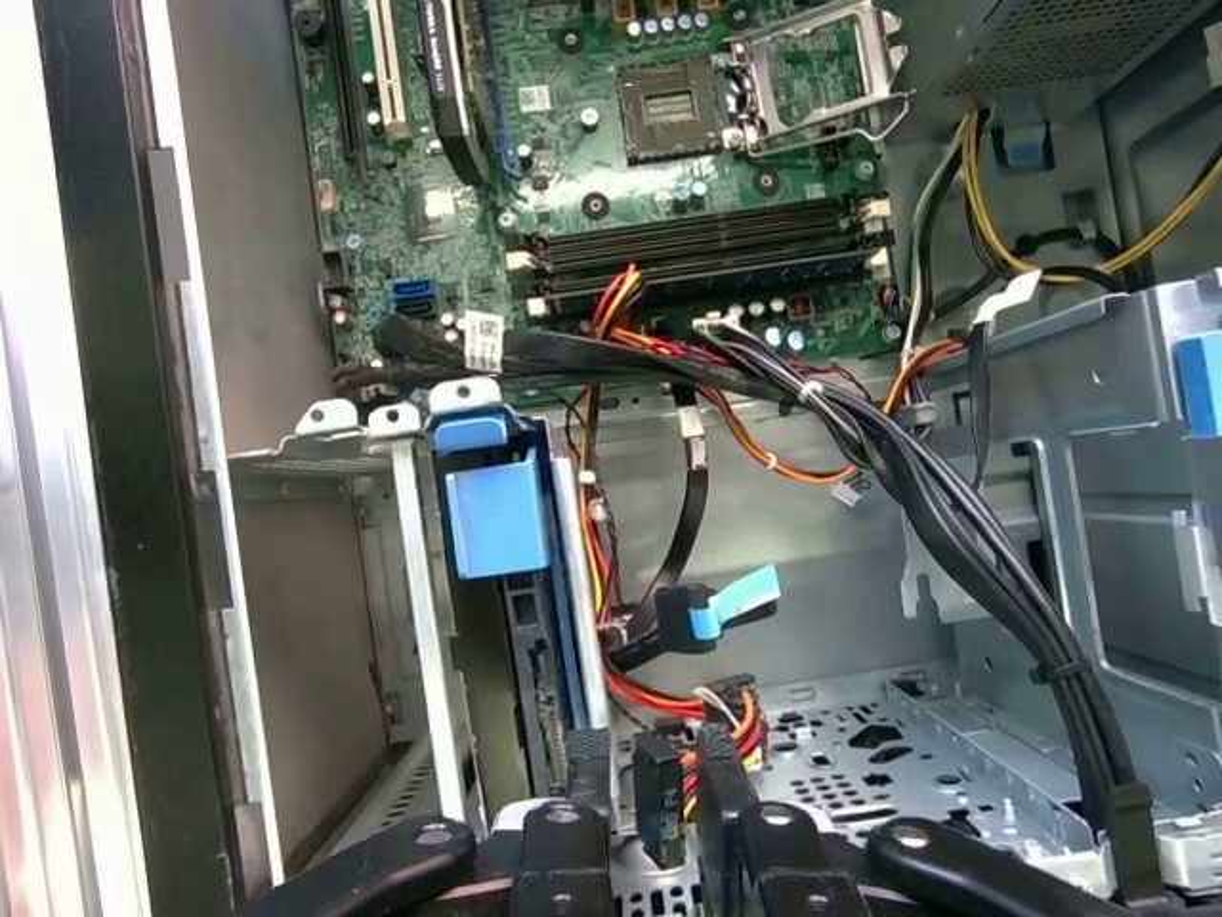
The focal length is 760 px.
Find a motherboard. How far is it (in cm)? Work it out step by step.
Position in the image: (510, 151)
Edges: (314, 180), (884, 180)
Span in pixels = 884 - 314 = 570 px
Real span ≈ 24.8 cm
Distance = focal length * real span / span in pixels = 760 * 24.8 / 570 = 33.1 cm
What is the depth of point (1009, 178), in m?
0.34
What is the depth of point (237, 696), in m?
0.17
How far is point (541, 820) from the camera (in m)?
0.11
